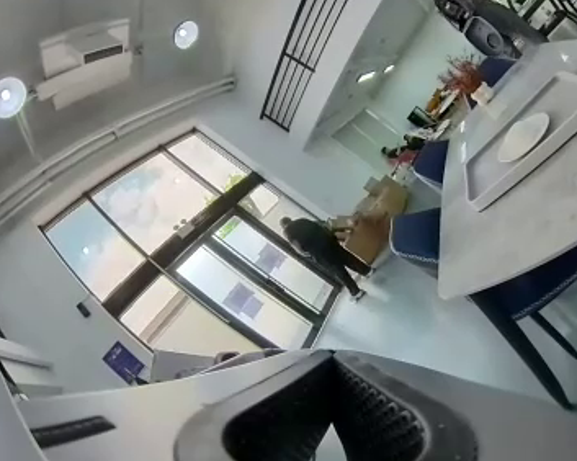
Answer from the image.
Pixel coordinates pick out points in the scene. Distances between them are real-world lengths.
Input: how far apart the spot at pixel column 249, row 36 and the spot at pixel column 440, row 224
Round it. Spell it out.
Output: five hundred forty-six centimetres
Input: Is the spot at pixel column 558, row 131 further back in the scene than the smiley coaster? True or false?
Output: not in frame
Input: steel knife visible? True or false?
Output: false
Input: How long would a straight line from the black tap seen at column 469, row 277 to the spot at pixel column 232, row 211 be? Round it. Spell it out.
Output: black tap not visible
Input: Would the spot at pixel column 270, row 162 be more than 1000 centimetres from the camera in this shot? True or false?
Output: false
